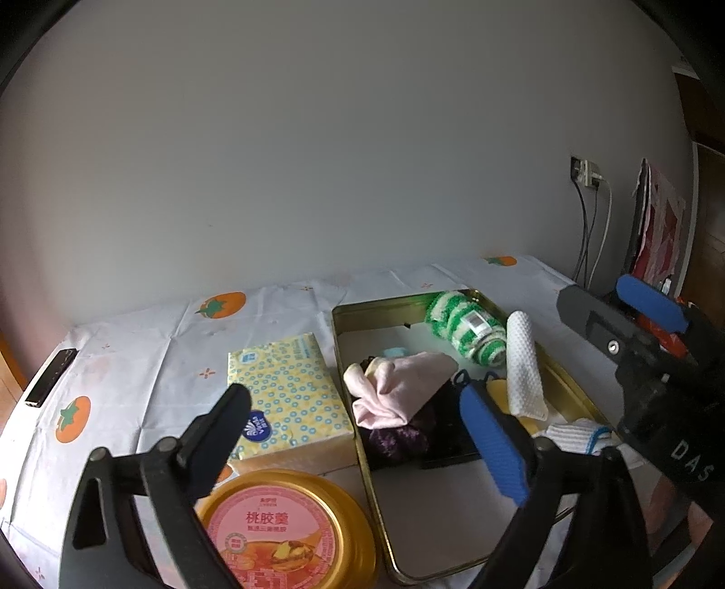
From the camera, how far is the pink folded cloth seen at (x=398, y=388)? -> 158 millimetres
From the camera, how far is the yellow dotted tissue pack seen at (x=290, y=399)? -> 195 millimetres
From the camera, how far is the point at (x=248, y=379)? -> 215 millimetres
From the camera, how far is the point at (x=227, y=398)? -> 83 millimetres
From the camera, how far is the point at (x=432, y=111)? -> 411 millimetres
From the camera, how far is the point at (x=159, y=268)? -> 434 millimetres
